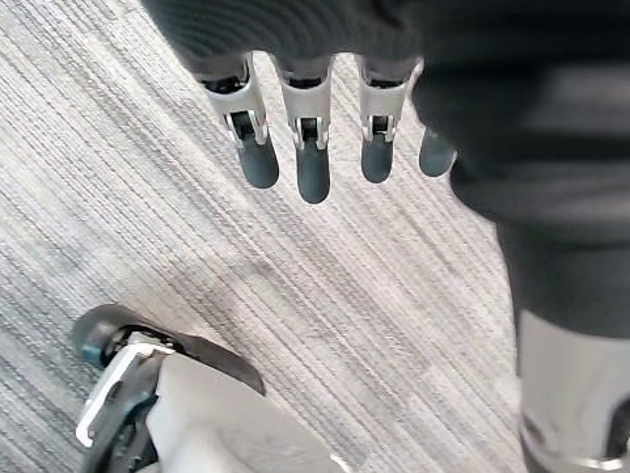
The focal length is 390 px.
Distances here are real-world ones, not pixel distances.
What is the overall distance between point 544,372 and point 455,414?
488mm

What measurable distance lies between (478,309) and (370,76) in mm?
457

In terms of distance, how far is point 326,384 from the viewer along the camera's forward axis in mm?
443

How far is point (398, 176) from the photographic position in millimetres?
505

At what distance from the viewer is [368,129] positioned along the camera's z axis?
0.153 metres

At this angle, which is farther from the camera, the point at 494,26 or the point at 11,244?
the point at 11,244

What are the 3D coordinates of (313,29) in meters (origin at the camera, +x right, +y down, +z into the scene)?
(0.000, -0.037, 0.072)

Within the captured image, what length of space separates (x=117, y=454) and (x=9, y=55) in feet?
1.382

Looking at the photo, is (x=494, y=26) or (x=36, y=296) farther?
(x=36, y=296)

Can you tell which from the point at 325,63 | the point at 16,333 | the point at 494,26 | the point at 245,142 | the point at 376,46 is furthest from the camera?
the point at 16,333

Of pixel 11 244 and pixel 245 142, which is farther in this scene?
pixel 11 244

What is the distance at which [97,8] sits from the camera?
44.0 centimetres

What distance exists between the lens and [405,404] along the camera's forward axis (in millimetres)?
464

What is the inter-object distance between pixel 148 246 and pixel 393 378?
0.313 m

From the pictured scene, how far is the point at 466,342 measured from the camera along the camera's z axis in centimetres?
49.7

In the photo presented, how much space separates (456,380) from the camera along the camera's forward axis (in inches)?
19.15

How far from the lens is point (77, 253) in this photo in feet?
1.329

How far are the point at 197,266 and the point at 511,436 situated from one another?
1.481ft

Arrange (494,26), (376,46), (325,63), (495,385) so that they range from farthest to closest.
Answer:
(495,385)
(325,63)
(376,46)
(494,26)

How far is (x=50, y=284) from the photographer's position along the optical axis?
0.396m

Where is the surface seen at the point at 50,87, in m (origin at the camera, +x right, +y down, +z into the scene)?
(-0.267, -0.151, 0.420)

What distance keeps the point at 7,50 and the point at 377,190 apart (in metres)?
0.413

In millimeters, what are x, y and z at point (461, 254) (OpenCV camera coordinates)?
(196, 24, 514)
